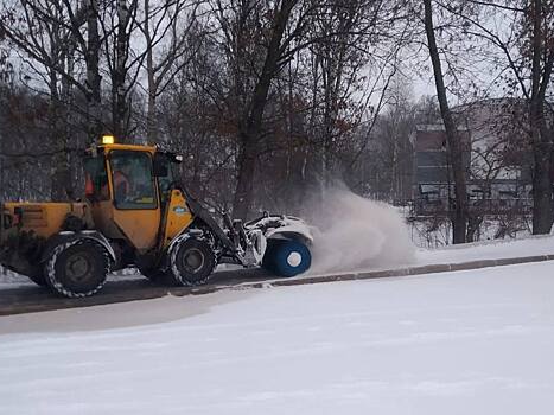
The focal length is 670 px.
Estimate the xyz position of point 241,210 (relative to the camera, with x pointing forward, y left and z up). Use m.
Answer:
(18.86, 0.99, -0.08)

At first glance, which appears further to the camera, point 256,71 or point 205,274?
point 256,71

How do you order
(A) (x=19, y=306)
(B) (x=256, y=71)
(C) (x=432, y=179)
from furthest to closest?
(C) (x=432, y=179)
(B) (x=256, y=71)
(A) (x=19, y=306)

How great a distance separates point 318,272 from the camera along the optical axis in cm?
1349

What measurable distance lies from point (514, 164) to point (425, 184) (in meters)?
11.5

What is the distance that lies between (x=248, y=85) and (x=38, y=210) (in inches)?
353

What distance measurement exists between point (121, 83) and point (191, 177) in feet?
10.6

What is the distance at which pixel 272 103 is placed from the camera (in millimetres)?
19785

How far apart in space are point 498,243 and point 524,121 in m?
6.07

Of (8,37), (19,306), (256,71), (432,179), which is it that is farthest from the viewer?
(432,179)

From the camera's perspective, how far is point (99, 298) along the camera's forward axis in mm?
10628

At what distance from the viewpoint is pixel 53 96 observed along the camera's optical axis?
632 inches

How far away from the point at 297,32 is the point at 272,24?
91 cm

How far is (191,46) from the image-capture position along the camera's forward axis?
62.1 feet

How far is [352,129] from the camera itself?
20.0 m

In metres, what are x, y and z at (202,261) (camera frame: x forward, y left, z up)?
(11.88, 1.31, -0.95)

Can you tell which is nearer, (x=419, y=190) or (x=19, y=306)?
(x=19, y=306)

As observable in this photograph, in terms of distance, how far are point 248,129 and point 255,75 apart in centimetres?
158

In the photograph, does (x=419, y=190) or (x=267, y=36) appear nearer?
(x=267, y=36)

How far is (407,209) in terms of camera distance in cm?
2597

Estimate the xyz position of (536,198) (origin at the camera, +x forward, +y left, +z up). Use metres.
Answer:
(24.68, -9.64, 0.33)

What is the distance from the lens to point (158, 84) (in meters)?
19.3

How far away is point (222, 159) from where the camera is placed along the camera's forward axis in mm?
18821
